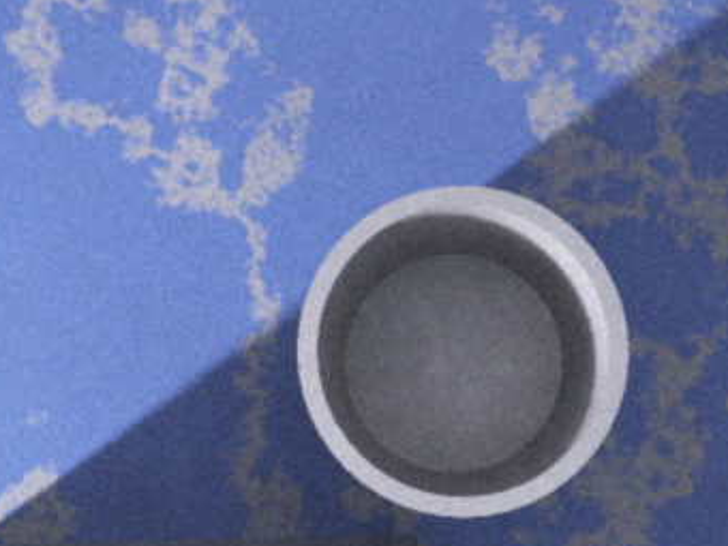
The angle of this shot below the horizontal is 84 degrees.
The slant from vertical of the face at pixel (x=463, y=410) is 90 degrees.
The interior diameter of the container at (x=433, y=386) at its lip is 6.8cm.
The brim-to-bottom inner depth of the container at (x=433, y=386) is 8.8cm.
